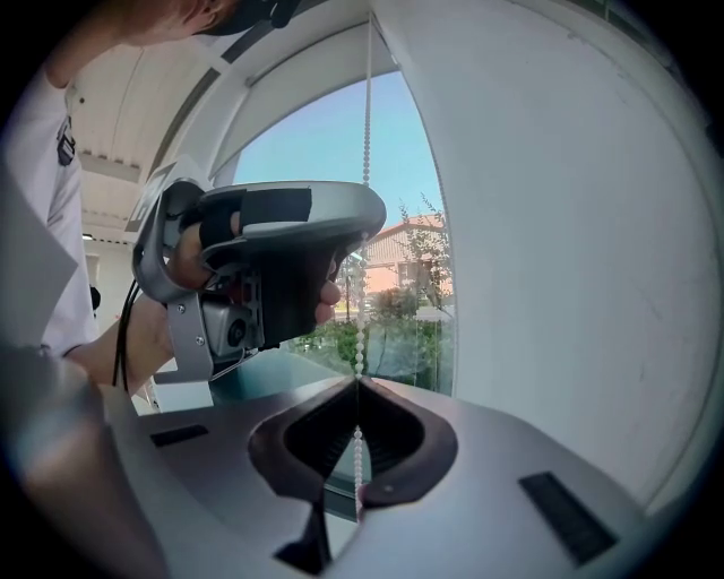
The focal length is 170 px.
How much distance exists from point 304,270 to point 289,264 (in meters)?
0.013

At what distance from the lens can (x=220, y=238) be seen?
3.66 inches

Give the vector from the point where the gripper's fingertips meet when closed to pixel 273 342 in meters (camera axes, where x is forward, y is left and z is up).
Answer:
(0.019, 0.064, 0.013)

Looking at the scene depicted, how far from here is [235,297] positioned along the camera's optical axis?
0.364 feet

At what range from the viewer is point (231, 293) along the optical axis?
110 mm

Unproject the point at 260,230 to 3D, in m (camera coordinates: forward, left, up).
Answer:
(0.091, 0.061, 0.037)

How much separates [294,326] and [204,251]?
3.33 inches

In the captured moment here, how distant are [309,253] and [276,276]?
3.0 centimetres

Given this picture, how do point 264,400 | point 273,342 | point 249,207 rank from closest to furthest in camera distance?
point 264,400 → point 249,207 → point 273,342

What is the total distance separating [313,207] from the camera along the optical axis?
97 millimetres

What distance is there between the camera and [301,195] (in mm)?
96

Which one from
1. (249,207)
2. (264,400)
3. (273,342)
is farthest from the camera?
(273,342)

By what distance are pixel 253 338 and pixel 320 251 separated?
0.084m

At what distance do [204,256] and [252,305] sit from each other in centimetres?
4.9

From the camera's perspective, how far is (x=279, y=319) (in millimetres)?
125

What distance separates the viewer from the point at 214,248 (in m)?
0.088

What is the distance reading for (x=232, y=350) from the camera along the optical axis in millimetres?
94

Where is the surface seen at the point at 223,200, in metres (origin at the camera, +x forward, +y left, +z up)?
(0.087, 0.092, 0.061)

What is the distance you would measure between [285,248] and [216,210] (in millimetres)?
60

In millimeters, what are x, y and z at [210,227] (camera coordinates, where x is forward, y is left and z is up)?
(92, 105, 45)

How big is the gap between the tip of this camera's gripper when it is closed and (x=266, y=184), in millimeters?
136

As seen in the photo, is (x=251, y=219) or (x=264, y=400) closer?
(x=264, y=400)

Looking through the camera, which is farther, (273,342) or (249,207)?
(273,342)

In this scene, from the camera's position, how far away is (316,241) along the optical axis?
0.340 ft
